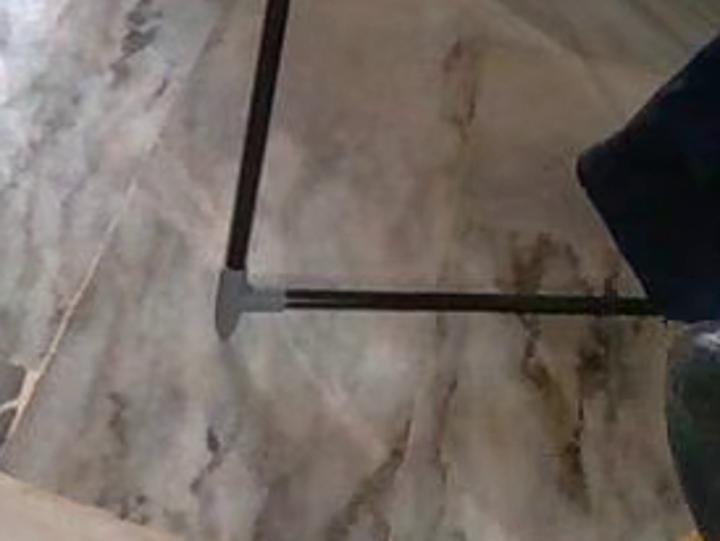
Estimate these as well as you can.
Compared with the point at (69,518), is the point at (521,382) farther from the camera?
yes
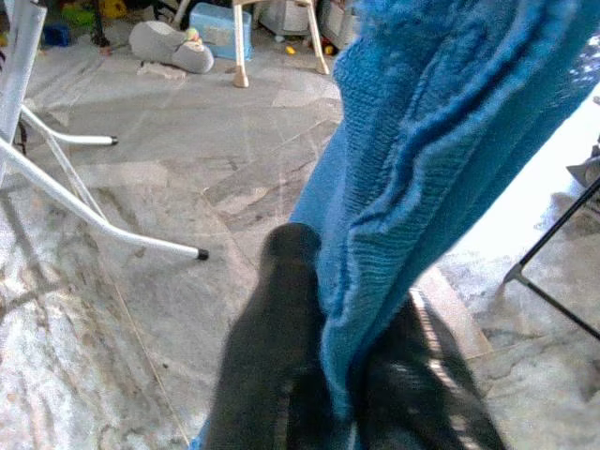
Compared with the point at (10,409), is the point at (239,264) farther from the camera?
yes
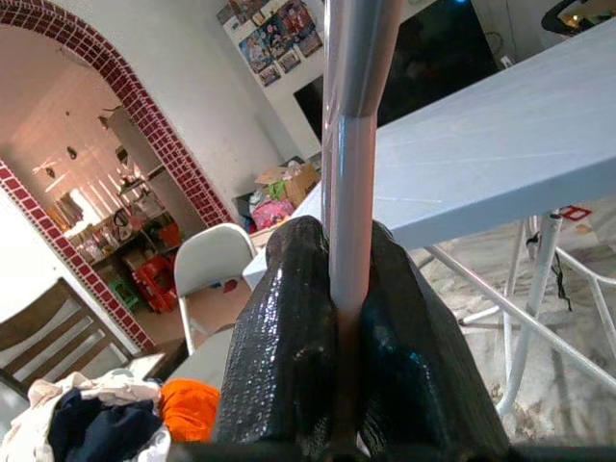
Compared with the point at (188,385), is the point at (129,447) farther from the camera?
no
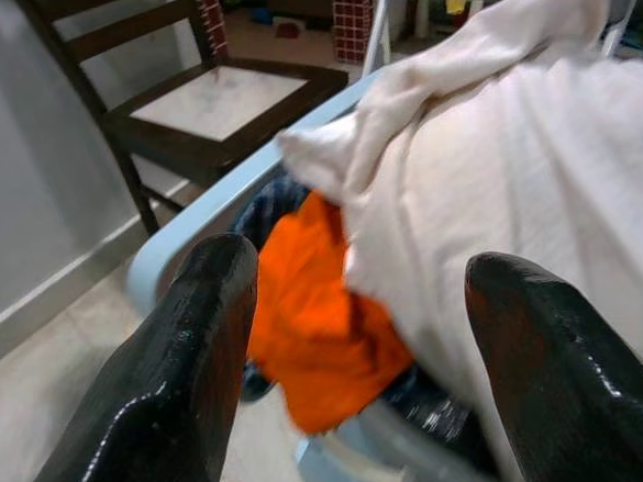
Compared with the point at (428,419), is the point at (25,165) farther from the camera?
yes
